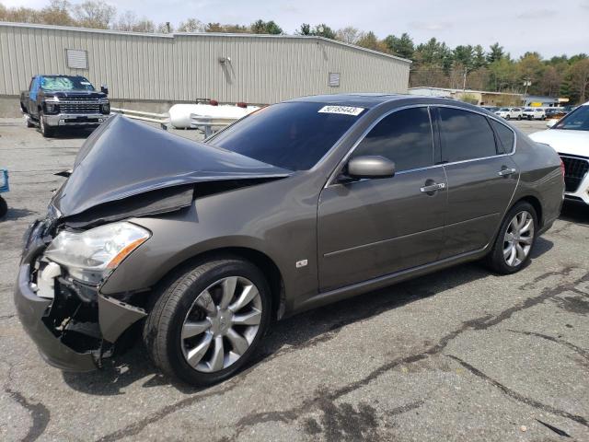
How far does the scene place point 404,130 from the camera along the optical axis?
141 inches

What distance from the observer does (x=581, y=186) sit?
642 cm

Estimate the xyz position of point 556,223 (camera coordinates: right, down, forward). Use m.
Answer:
(3.86, 0.03, 6.79)

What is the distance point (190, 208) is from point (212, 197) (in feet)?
0.51

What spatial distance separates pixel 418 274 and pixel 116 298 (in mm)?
2344

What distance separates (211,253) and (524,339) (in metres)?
2.37

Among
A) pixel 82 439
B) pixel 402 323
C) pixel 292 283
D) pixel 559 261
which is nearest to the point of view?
pixel 82 439

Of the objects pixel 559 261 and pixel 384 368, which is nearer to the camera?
pixel 384 368

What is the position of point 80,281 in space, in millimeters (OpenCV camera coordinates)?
(-1104, 311, 2373)

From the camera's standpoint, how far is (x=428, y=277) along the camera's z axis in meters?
4.48

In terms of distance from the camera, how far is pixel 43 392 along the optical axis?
2.61 metres

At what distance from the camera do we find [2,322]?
11.0 ft

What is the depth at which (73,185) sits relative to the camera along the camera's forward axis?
2777 millimetres

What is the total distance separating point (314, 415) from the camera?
2471 mm

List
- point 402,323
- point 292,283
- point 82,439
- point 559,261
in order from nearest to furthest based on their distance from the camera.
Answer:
1. point 82,439
2. point 292,283
3. point 402,323
4. point 559,261

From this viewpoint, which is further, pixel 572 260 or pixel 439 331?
pixel 572 260

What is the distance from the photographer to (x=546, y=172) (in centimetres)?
465

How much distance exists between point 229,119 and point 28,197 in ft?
21.4

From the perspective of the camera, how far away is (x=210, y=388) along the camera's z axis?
2.70m

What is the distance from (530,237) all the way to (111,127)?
405cm

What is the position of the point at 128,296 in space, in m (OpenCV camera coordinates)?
(-0.85, 0.39, 2.36)

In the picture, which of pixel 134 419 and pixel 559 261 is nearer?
pixel 134 419

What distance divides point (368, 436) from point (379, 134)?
80.6 inches
